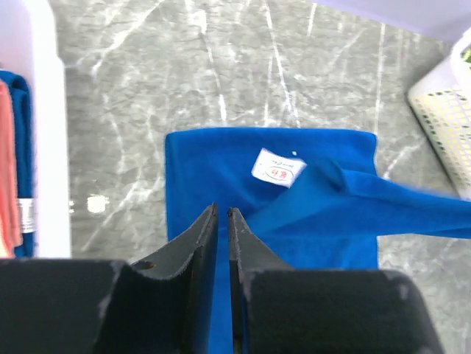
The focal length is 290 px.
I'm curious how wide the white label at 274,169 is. 0.036 m
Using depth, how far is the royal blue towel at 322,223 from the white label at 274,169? 0.094 m
